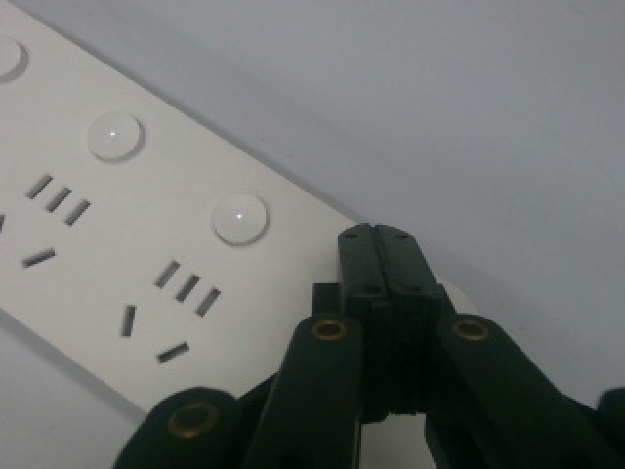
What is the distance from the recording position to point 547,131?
0.160 meters

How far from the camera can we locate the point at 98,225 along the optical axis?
109 mm

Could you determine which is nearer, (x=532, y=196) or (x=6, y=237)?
(x=6, y=237)

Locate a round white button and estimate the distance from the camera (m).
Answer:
(239, 219), 0.110 m

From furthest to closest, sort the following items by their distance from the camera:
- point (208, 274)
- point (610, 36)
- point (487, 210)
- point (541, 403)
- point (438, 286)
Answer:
1. point (610, 36)
2. point (487, 210)
3. point (208, 274)
4. point (438, 286)
5. point (541, 403)

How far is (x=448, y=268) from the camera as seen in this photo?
143 millimetres

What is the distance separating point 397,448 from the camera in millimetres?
81

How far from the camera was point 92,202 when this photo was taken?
0.110 metres

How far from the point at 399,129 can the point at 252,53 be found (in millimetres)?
63

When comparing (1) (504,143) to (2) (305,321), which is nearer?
(2) (305,321)

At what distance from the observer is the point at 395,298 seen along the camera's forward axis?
7.2cm

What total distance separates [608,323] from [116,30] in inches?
8.13

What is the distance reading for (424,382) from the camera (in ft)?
0.249

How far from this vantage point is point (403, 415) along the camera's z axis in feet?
0.270

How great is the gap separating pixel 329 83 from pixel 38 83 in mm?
94

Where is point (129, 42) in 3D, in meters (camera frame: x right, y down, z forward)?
(-0.069, -0.073, 0.161)

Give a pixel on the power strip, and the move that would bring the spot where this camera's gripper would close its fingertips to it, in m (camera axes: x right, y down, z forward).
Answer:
(108, 206), offset (-0.065, -0.014, -0.002)

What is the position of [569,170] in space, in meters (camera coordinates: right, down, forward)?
(0.097, -0.024, 0.156)

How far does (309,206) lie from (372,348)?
0.049 m
